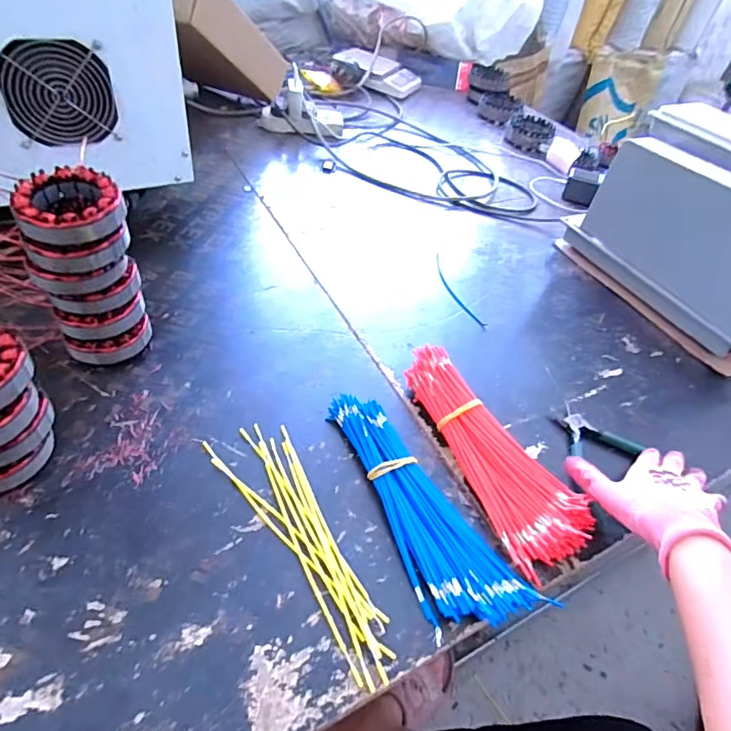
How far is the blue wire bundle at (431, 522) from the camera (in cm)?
45.3
